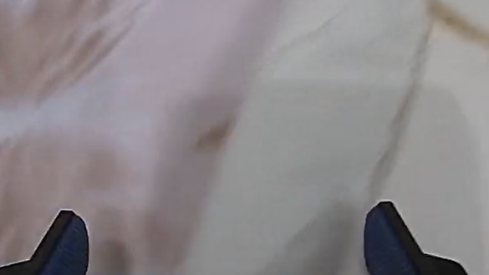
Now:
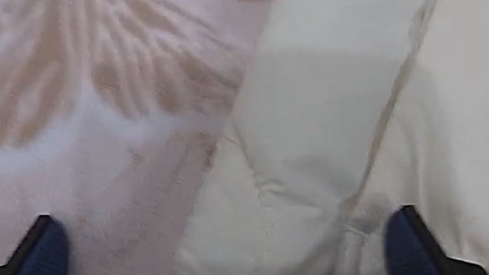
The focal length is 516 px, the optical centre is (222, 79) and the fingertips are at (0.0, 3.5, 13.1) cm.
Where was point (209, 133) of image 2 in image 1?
out of view
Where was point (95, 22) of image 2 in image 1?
[55, 178]
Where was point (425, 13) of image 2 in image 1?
[392, 156]
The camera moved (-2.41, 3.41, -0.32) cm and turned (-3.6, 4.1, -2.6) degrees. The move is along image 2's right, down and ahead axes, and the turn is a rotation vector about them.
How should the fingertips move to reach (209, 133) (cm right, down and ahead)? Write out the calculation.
In image 1: out of view, so can't triangulate
Depth: about 13.9 cm
Right of the camera = (x - centre x) * depth / focal length = (209 - 222) * 13.9 / 516 = -0.4 cm
Down from the camera = (y - centre y) * depth / focal length = (133 - 79) * 13.9 / 516 = 1.5 cm
From the fingertips = (right, down, depth) - fingertips = (-0.4, 1.5, 13.9) - (0.0, 3.5, 13.1) = (-0.4, -2.0, 0.8) cm
Would the fingertips close on that exact spot? maybe
